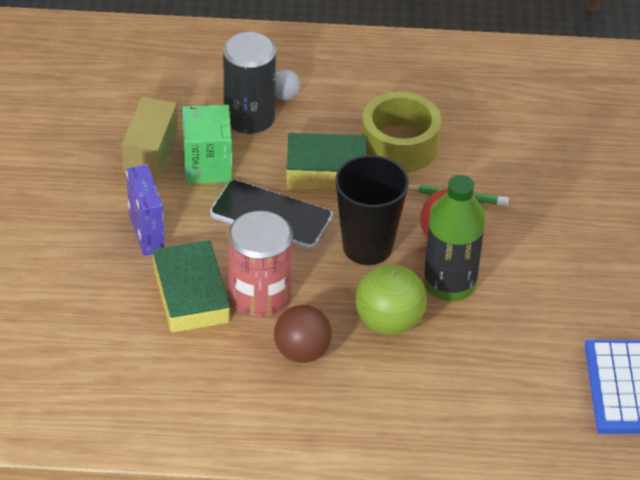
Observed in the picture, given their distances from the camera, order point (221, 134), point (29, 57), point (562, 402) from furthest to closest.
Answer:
point (29, 57) > point (221, 134) > point (562, 402)

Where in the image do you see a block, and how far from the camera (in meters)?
(150, 135), 2.404 meters

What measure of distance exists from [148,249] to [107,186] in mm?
131

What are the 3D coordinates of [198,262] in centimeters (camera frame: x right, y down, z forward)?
(-14.3, 2.7, 228.2)

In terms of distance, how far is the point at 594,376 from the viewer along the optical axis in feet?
7.224

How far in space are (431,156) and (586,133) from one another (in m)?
0.213

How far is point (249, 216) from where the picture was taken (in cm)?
222.7

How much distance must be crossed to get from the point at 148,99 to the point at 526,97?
0.498 m

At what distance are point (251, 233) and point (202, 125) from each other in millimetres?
232

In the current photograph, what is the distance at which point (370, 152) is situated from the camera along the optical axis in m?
2.442

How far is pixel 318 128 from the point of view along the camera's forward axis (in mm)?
2493

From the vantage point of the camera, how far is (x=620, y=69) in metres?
2.589

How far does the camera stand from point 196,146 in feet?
7.781

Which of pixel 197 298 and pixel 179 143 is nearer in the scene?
pixel 197 298

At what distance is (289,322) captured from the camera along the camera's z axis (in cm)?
218.1

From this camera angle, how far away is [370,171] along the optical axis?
7.579 feet

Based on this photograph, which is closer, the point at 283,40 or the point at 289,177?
the point at 289,177

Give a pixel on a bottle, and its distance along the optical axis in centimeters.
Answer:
(454, 242), 222.1 centimeters

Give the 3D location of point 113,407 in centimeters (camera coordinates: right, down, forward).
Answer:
(-23.1, 18.8, 216.9)
